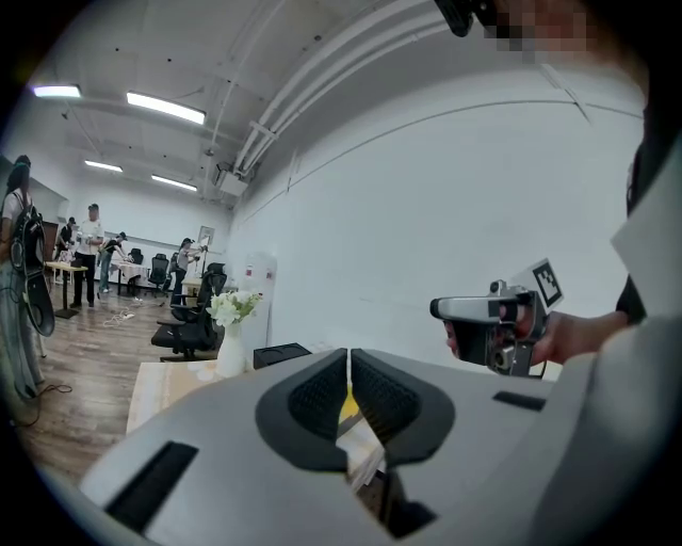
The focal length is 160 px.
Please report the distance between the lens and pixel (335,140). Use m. 1.289 meters
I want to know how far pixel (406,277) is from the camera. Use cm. 71.2 centimeters
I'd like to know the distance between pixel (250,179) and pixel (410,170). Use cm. 348.4 centimeters
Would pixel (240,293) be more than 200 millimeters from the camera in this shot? Yep
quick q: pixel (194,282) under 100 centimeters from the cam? Nope
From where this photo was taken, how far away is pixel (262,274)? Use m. 1.551 meters
